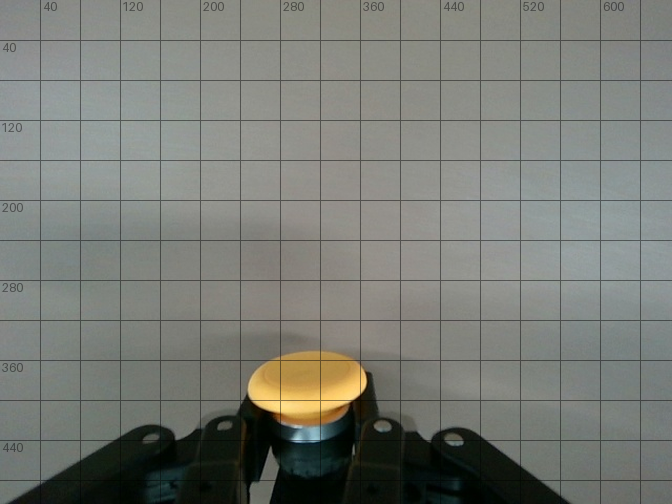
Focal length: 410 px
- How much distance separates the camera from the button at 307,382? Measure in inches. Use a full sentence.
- The camera's distance to the button at 307,382 comes out to 5.0 inches.
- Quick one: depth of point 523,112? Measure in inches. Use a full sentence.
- Seen from the camera, point 523,112 lies at a depth of 6.7 inches.
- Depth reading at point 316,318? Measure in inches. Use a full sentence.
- The estimated depth of point 316,318 from the camera is 7.1 inches.
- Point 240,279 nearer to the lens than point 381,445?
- no
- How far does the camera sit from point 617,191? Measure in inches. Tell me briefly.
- The depth at point 617,191 is 6.6 inches.
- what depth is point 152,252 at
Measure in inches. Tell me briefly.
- The camera sees point 152,252 at a depth of 7.2 inches.
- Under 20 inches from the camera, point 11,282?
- yes
